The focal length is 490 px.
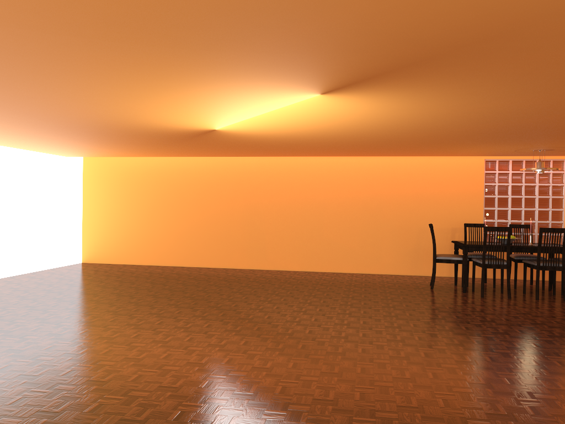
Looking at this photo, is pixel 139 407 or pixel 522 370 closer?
pixel 139 407

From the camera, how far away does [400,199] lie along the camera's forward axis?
7255mm

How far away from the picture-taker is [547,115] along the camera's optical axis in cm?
374

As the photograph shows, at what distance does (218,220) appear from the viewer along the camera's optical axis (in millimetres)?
7735

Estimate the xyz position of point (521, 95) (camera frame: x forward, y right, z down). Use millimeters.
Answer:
(3107, 1515, -738)

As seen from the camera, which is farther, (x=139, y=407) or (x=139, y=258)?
(x=139, y=258)

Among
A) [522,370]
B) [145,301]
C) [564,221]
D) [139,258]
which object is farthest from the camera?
[139,258]

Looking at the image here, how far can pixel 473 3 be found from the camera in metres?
1.72

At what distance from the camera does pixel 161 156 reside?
7.38m

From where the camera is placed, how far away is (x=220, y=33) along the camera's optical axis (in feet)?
6.79

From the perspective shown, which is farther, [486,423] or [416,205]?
[416,205]

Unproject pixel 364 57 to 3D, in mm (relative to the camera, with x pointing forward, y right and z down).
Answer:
(2361, 395, -747)

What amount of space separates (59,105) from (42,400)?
84.7 inches

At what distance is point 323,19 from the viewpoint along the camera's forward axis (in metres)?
1.90

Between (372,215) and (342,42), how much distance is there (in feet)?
17.5

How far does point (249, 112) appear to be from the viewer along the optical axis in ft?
12.5

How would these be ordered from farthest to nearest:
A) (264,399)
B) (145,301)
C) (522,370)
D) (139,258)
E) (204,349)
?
(139,258) > (145,301) > (204,349) > (522,370) > (264,399)

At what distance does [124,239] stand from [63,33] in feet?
20.5

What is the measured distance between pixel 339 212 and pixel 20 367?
5178mm

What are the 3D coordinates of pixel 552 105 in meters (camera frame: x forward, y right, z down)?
(3.39, 1.87, -0.74)

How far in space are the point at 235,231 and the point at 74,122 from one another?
3636 mm

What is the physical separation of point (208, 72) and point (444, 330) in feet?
9.09

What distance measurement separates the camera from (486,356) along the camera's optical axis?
10.8 ft
